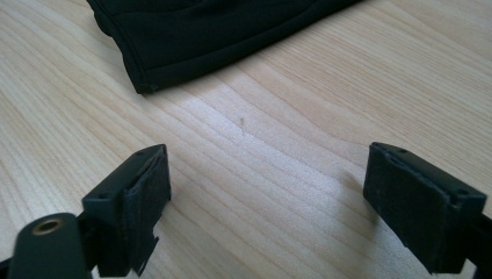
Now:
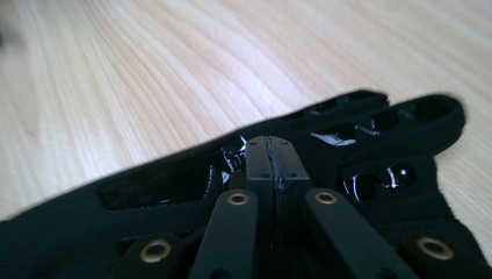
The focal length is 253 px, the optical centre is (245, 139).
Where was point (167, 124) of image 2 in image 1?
[33, 52]
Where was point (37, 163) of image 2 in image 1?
out of view
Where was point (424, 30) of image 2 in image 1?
out of view
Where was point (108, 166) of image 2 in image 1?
out of view
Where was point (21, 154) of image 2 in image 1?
out of view
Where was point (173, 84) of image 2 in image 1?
[37, 22]
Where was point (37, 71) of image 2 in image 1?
out of view
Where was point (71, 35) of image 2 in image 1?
out of view
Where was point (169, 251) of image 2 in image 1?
on the gripper
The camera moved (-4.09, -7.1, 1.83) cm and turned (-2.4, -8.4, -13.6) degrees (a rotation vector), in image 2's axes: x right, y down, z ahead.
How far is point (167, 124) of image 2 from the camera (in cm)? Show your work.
Match in image 1: (33, 52)
Lens distortion: small
With the camera's turn undone = (33, 52) rotated by (2.4, 8.4, 13.6) degrees = (111, 9)
Disparity in y = 9 − 124 = -115 px
Pixels from centre = 9 − 139 = -130 px
Depth = (focal length × move down − pixels from centre × move ahead) / disparity = (253 × (-7.1) − (-130) × 1.83) / (-115) = (-1796.3 − (-237.9)) / (-115) = -1558.4 / (-115) = 13.6 cm
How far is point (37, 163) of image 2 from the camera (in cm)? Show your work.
Match in image 1: out of view, so can't triangulate
Estimated depth ≈ 12.5 cm
